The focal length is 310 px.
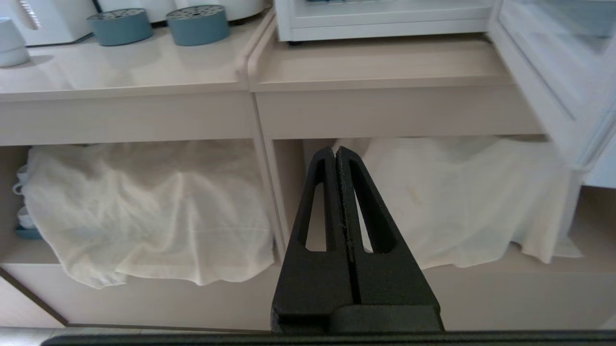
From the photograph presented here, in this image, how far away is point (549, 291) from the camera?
76.9 centimetres

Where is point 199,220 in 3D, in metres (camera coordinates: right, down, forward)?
(-0.272, 0.122, 0.780)

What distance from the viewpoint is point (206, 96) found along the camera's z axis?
19.18 inches

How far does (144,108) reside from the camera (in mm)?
507

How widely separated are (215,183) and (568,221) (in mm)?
867

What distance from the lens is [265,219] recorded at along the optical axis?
0.79m

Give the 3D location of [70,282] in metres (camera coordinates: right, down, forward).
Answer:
(-0.698, 0.326, 0.905)

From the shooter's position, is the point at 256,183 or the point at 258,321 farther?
the point at 258,321

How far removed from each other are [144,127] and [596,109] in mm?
578

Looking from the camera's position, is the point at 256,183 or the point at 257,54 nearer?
the point at 257,54

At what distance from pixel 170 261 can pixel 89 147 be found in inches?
15.81

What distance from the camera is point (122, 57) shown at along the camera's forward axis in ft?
1.96

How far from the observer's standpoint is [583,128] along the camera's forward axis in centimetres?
21.9

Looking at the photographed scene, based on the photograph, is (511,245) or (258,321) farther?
(258,321)

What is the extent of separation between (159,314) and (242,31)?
90.8 cm

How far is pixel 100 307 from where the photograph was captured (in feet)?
3.29

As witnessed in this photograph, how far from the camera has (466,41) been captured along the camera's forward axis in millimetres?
526
